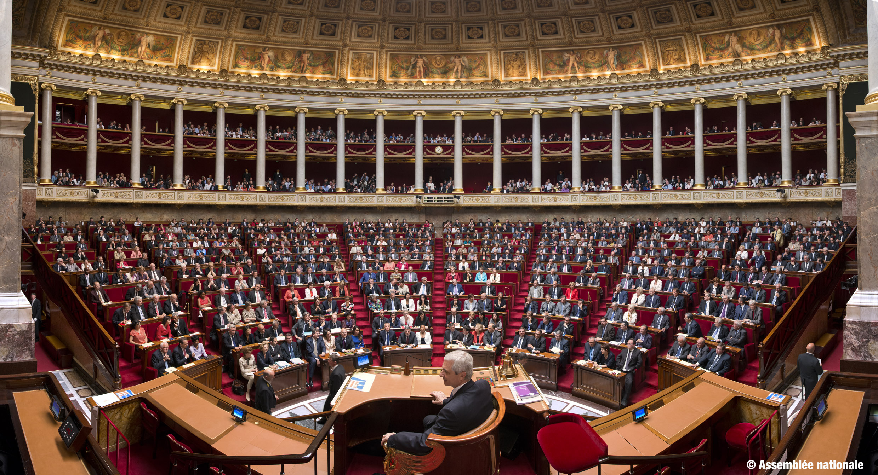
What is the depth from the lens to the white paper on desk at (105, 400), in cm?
585.5
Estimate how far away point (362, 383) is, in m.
6.051
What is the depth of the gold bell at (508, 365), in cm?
670.3
